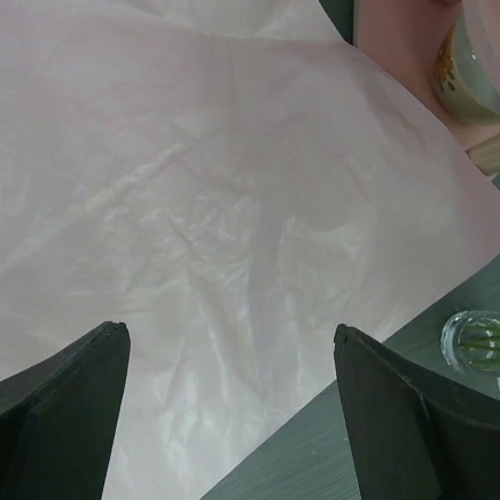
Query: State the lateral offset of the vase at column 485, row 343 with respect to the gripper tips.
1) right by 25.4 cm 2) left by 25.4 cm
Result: 1
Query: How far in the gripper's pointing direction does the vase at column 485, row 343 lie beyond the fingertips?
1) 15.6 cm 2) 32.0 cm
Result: 1
